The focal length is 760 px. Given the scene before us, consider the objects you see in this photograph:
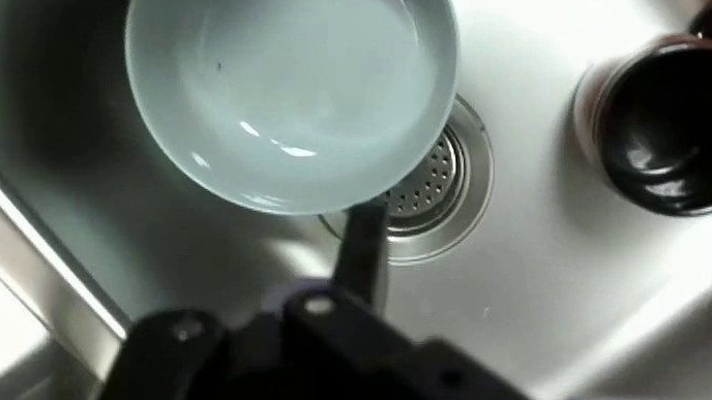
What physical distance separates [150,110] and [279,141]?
7.8 cm

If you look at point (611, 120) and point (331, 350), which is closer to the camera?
point (331, 350)

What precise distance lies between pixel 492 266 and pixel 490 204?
0.131 feet

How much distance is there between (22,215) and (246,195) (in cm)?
11.7

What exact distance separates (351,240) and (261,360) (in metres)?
0.034

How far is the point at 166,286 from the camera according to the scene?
1.491 ft

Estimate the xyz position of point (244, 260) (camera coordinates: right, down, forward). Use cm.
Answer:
(-6.9, 3.8, 49.1)

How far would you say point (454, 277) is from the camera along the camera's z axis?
481 millimetres

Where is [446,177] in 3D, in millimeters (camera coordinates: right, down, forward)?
(57, -14, 470)

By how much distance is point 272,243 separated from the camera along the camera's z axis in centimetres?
48.9

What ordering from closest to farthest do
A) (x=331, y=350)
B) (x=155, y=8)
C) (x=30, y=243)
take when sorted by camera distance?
1. (x=331, y=350)
2. (x=30, y=243)
3. (x=155, y=8)

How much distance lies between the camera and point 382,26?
45.6 cm

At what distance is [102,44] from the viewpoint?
460mm

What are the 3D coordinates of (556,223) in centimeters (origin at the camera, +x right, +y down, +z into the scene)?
(12.5, 1.5, 46.5)

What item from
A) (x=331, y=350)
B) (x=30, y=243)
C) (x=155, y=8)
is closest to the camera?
(x=331, y=350)

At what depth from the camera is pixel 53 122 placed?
1.427ft

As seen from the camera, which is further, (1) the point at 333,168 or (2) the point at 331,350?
(1) the point at 333,168

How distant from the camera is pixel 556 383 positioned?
0.482 meters

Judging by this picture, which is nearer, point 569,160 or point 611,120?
point 611,120

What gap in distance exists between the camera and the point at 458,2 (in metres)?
0.450

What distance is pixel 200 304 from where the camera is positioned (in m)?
0.475

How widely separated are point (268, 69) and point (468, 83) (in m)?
0.123
